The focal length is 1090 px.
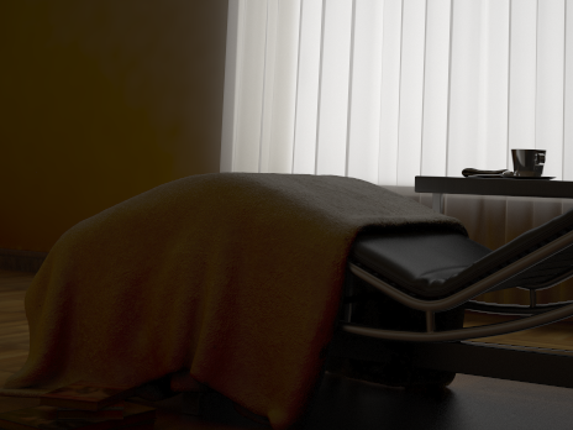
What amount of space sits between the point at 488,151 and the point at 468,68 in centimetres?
32

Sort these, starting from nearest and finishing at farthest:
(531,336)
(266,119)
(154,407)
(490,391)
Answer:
(154,407)
(490,391)
(531,336)
(266,119)

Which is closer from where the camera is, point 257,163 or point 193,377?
point 193,377

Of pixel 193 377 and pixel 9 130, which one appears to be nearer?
pixel 193 377

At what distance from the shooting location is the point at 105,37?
509 cm

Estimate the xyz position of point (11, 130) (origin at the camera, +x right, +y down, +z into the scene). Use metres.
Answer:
(-1.36, -0.42, 5.42)

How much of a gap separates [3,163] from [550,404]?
3551mm

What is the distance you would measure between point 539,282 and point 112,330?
0.97 m

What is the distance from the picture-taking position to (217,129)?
4746 millimetres

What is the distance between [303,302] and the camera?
7.28 ft

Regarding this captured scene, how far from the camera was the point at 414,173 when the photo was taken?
4160 mm

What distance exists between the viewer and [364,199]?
2.53 metres

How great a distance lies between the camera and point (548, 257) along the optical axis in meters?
2.16

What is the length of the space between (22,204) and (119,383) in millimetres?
3242

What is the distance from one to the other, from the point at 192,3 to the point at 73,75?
2.50 ft

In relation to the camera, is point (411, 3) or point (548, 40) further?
point (411, 3)

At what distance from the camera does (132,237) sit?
2480 mm

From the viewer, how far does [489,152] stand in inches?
157

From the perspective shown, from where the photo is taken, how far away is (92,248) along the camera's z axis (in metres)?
2.54

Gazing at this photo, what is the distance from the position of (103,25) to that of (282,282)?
314 centimetres

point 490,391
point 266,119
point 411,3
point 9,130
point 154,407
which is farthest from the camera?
point 9,130

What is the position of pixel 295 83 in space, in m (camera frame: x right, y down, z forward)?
(0.04, -0.54, 4.45)

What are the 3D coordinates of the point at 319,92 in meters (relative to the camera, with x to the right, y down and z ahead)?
(0.13, -0.49, 4.33)
